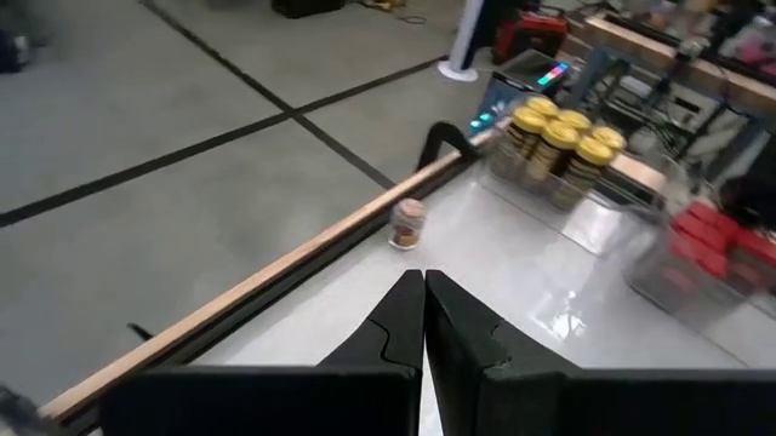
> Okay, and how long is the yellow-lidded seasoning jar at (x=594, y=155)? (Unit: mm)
111
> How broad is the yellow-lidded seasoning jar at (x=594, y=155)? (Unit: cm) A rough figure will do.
4
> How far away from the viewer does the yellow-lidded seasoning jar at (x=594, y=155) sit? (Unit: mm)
543
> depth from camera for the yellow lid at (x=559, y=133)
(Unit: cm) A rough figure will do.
56
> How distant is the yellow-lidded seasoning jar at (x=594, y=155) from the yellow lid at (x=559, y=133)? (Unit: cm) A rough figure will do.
6
